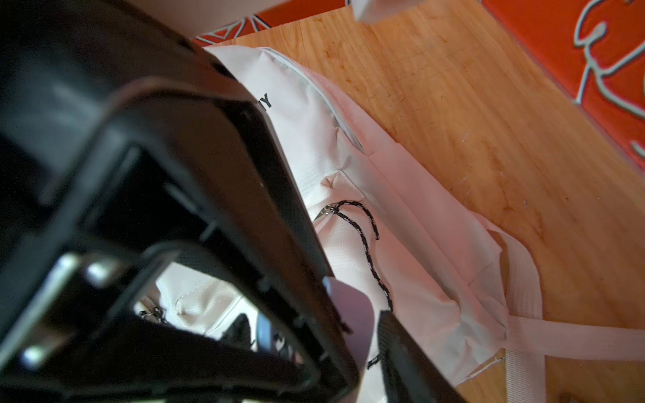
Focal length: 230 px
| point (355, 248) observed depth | 18.5 cm. |
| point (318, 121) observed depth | 25.2 cm. |
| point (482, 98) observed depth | 32.2 cm. |
